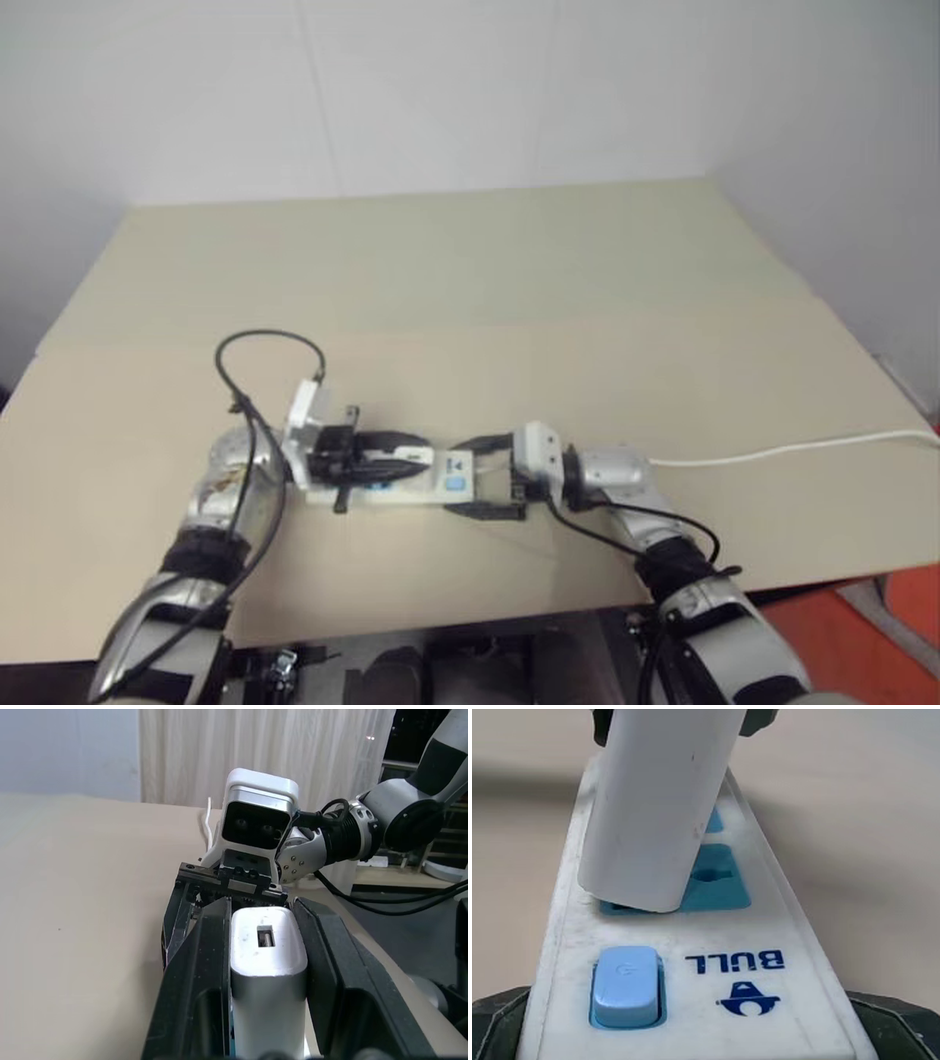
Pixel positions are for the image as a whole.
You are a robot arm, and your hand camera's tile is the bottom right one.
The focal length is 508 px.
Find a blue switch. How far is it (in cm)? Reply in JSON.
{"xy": [623, 990], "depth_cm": 8.1}
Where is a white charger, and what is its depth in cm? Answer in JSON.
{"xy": [657, 777], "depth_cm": 8.9}
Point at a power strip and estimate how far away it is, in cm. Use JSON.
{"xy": [686, 995], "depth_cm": 8.5}
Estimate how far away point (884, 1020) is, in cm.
7.8
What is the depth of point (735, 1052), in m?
0.07
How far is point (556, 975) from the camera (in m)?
0.09
